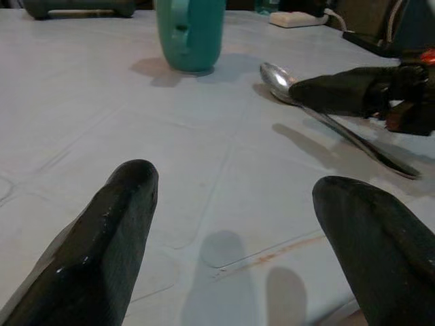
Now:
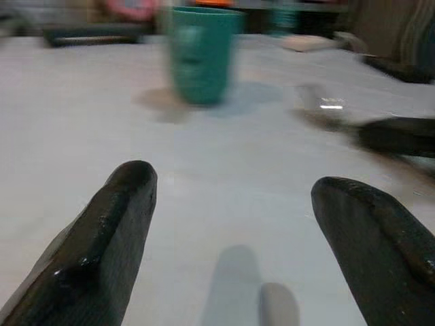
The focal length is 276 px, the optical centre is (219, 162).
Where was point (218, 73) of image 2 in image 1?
[207, 41]
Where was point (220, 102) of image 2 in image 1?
[209, 70]
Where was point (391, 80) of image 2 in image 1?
[370, 54]
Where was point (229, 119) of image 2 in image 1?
[217, 85]
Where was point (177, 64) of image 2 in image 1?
[169, 32]
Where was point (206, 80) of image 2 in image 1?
[196, 48]
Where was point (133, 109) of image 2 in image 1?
[127, 76]
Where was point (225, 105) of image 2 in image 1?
[214, 73]
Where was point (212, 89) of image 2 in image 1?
[201, 57]
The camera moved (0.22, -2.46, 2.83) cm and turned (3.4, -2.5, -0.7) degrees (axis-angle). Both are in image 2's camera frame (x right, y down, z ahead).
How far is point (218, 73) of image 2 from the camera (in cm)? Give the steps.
Same point in image 1: (207, 41)
Lens distortion: small
Without the rotation = (207, 41) rotated by (-3.4, 2.5, 0.7) degrees = (221, 60)
Shift in y = 60 - 73 = -13 px
Pixels from centre = 60 - 162 = -102 px
Depth = (focal length × move down - pixels from centre × move ahead) / shift = (276 × (-2.46) - (-102) × 2.83) / (-13) = (-678.96 - (-288.66)) / (-13) = -390.3 / (-13) = 30.0 cm
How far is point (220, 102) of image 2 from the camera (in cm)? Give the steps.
Same point in image 1: (209, 70)
Lens distortion: small
Without the rotation = (209, 70) rotated by (-3.4, 2.5, 0.7) degrees = (222, 88)
Shift in y = 88 - 102 = -14 px
Pixels from centre = 88 - 162 = -74 px
Depth = (focal length × move down - pixels from centre × move ahead) / shift = (276 × (-2.46) - (-74) × 2.83) / (-14) = (-678.96 - (-209.42)) / (-14) = -469.54 / (-14) = 33.5 cm
